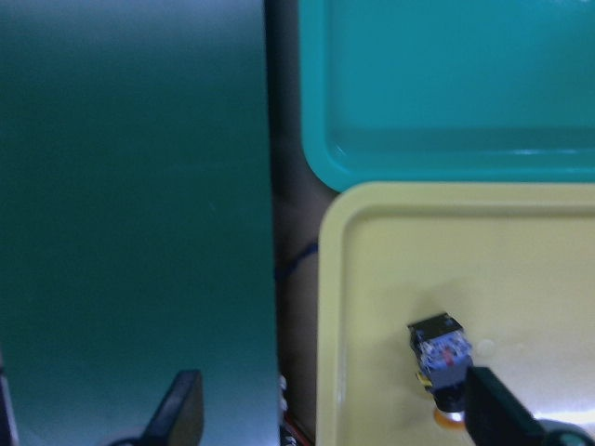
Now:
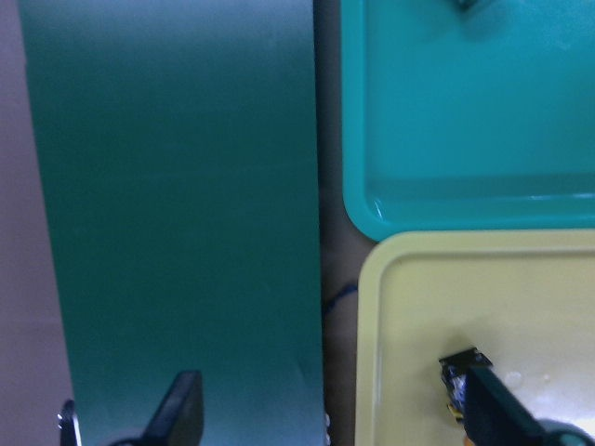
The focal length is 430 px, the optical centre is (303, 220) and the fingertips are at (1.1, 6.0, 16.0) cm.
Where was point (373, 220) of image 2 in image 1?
[334, 169]
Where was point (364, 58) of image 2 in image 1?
out of view
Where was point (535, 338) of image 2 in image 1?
[510, 304]
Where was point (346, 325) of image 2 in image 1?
[308, 288]
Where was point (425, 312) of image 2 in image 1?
[392, 274]
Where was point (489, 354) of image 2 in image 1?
[460, 319]
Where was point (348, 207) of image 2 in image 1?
[307, 155]
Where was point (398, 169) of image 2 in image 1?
[363, 117]
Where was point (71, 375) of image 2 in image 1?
out of view
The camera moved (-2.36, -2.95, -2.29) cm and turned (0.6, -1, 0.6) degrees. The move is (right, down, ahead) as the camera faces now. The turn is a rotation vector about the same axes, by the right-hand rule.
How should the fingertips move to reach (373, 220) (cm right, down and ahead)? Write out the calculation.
In image 1: (334, 169)
Lens distortion: small
Corrected for the turn = (334, 169) rotated by (-0.6, 1, -0.6) degrees = (341, 173)
Parallax in y = 173 - 220 = -47 px
Pixels from centre = 173 - 220 = -47 px
Depth = (focal length × move down - pixels from centre × move ahead) / parallax = (430 × (-2.95) - (-47) × (-2.29)) / (-47) = (-1268.5 - 107.63) / (-47) = -1376.13 / (-47) = 29.3 cm
Right of the camera = (x - centre x) × depth / focal length = (373 - 303) × 29.3 / 430 = 4.8 cm
Down from the camera = (y - centre y) × depth / focal length = (220 - 220) × 29.3 / 430 = 0.0 cm
From the fingertips = (right, down, depth) - fingertips = (4.8, 0.0, 29.3) - (1.1, 6.0, 16.0) = (3.7, -6.0, 13.3) cm
Between the fingers? no
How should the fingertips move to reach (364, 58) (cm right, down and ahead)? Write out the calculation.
In image 1: out of view, so can't triangulate
Depth ≈ 27.0 cm
Right of the camera = (x - centre x) × depth / focal length = (364 - 303) × 27.0 / 430 = 3.8 cm
Down from the camera = (y - centre y) × depth / focal length = (58 - 220) × 27.0 / 430 = -10.2 cm
From the fingertips = (right, down, depth) - fingertips = (3.8, -10.2, 27.0) - (1.1, 6.0, 16.0) = (2.7, -16.2, 11.0) cm
Between the fingers? no
